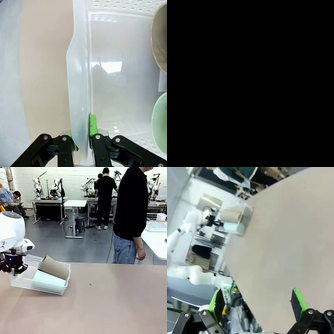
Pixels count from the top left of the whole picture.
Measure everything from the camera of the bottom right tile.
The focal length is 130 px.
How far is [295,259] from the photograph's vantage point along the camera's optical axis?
0.328 m

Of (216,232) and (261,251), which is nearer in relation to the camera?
(261,251)

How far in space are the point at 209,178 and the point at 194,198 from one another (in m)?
0.926

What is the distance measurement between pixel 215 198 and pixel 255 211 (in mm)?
3855

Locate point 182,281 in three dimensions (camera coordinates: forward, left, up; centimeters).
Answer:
(376.9, 229.9, -102.6)

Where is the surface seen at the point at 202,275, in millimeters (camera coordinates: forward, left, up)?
(970, 392, -200)

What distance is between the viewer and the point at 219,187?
404.9 centimetres

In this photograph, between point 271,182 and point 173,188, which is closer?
point 271,182

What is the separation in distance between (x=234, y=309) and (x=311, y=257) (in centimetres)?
82.9

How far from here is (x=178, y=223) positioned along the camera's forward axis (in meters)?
3.814

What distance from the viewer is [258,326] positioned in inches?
22.85

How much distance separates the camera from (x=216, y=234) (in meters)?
4.120

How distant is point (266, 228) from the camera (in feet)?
1.793

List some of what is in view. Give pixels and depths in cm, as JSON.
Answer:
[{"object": "basket", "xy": [245, 212], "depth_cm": 80.0}]

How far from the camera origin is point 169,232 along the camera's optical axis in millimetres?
3765

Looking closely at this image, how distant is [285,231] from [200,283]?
809 mm

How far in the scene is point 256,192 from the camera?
3.074 metres
